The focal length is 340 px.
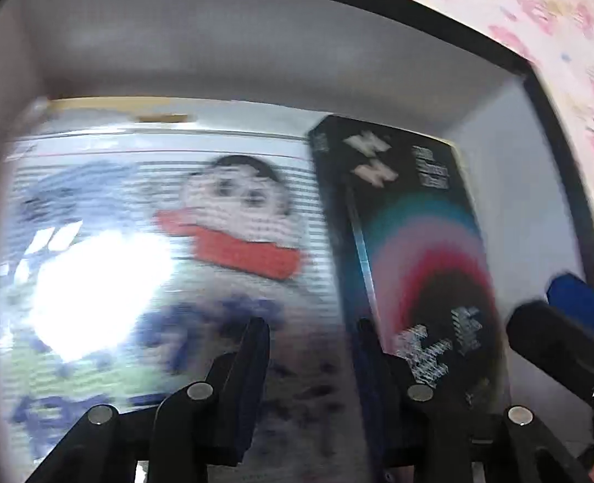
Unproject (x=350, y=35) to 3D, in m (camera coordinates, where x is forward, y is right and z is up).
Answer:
(0.160, 0.029, 0.114)

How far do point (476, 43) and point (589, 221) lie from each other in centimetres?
12.7

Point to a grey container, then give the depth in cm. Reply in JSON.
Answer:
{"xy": [255, 38], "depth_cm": 15.7}

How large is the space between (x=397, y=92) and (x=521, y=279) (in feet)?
0.50

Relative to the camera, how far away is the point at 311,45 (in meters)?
0.17

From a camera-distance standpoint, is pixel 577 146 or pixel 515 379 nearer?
pixel 515 379

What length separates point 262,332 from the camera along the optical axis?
0.357ft

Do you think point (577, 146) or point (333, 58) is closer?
point (333, 58)

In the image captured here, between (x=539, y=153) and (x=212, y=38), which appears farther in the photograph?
(x=539, y=153)

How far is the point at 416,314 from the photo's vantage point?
0.548ft

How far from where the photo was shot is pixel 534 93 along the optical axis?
0.17m

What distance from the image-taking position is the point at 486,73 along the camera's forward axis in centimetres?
18.4

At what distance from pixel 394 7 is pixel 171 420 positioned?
7.71 inches

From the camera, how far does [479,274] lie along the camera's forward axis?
0.639 feet

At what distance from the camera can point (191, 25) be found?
142 mm

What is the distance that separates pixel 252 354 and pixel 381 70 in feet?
0.59

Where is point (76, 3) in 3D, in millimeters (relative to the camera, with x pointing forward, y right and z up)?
(107, -110, 117)

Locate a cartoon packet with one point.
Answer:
[179, 236]

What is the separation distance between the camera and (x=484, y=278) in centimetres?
19.6
